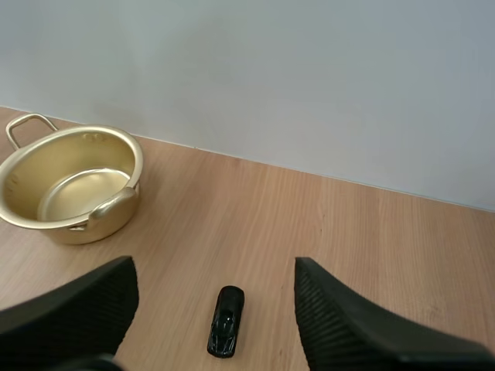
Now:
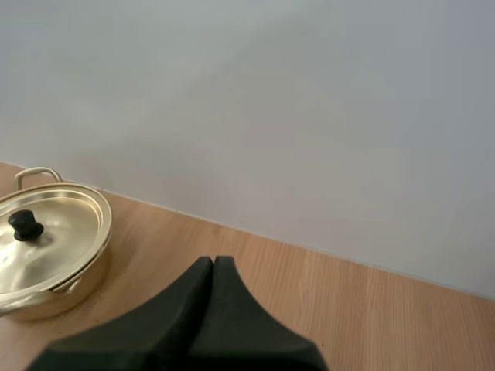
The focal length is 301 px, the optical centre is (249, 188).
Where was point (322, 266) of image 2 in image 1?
[337, 190]
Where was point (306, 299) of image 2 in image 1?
[325, 218]
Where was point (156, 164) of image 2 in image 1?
[175, 99]
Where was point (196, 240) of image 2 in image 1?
[217, 173]
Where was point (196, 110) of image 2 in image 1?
[219, 38]
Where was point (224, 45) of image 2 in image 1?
out of view
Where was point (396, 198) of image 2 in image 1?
[412, 118]
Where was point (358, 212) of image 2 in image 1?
[374, 135]
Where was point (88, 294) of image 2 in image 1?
[125, 222]
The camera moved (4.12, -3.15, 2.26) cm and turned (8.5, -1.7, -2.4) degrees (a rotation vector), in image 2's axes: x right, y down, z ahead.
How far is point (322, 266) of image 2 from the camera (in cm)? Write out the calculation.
Same point in image 1: (337, 190)
Lens distortion: small
Corrected for the turn = (337, 190) rotated by (-8.5, 1.7, 2.4) degrees = (347, 239)
Shift in y = 239 - 266 = -27 px
Pixels from centre = 239 - 188 = 51 px
Depth = (focal length · move down - pixels from centre · move ahead) / shift = (301 · (-3.15) - 51 · 2.26) / (-27) = (-948.15 - 115.26) / (-27) = -1063.41 / (-27) = 39.4 cm
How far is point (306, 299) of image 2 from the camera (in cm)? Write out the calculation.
Same point in image 1: (325, 218)
Lens distortion: small
Corrected for the turn = (325, 218) rotated by (-8.5, 1.7, 2.4) degrees = (334, 268)
Shift in y = 268 - 299 = -31 px
Pixels from centre = 268 - 188 = 80 px
Depth = (focal length · move down - pixels from centre · move ahead) / shift = (301 · (-3.15) - 80 · 2.26) / (-31) = (-948.15 - 180.8) / (-31) = -1128.95 / (-31) = 36.4 cm
